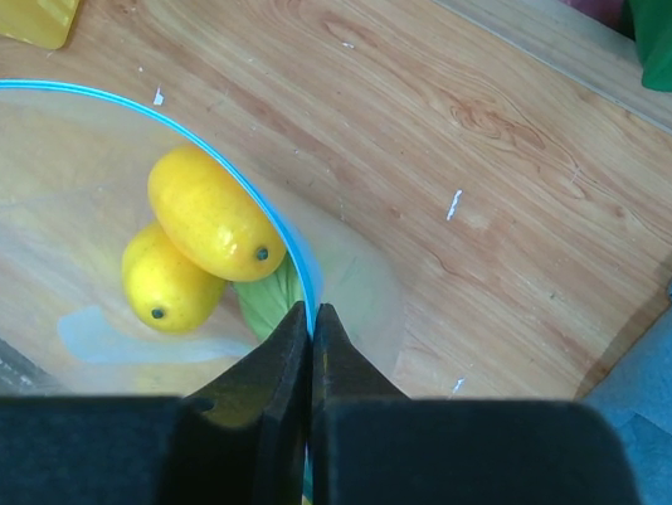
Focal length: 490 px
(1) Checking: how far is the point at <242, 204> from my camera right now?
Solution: About 254 mm.
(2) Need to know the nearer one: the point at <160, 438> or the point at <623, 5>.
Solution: The closer one is the point at <160, 438>.
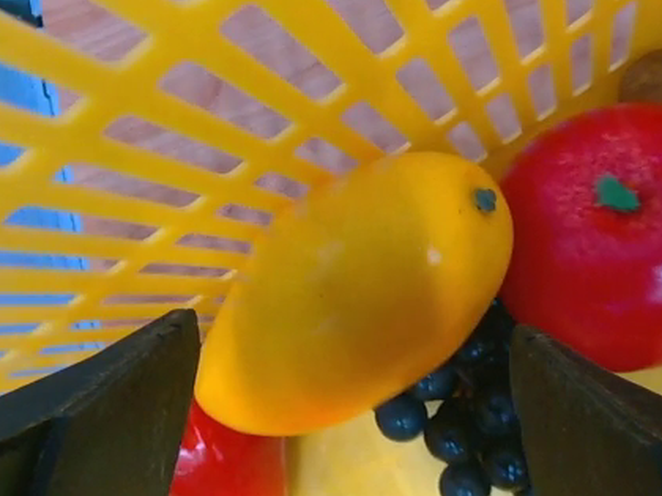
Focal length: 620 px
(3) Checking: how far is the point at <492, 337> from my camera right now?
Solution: About 204 mm.
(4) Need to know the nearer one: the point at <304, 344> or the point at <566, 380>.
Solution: The closer one is the point at <566, 380>.
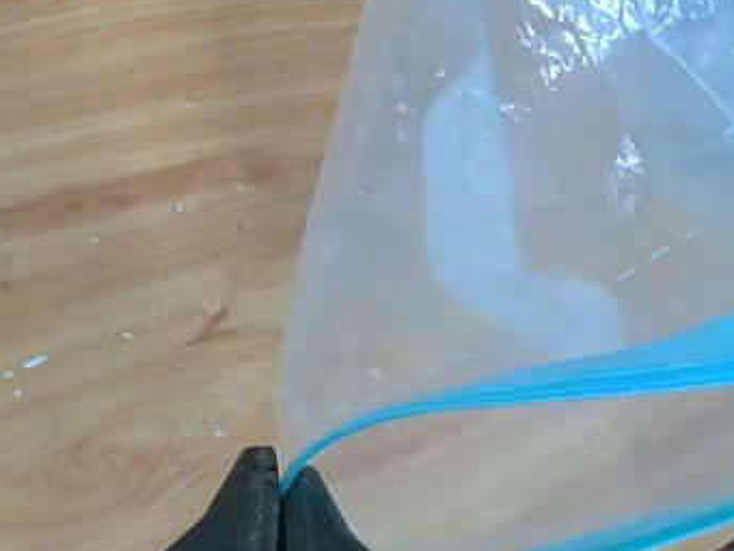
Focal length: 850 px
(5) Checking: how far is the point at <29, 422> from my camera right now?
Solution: About 301 mm.
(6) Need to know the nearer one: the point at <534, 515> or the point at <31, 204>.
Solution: The closer one is the point at <31, 204>.
